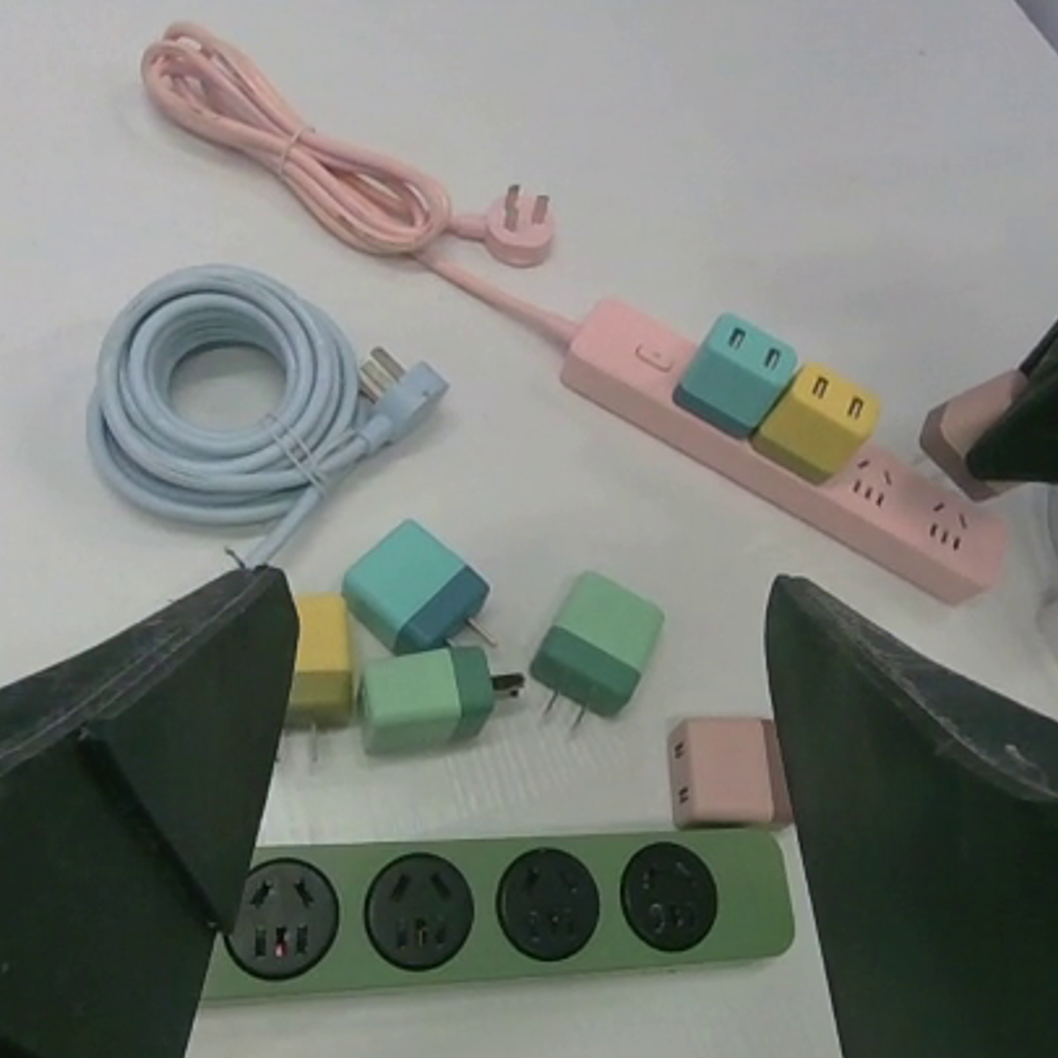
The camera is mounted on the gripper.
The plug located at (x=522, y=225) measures 0.035 metres across.
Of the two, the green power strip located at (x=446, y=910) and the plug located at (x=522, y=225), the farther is the plug.
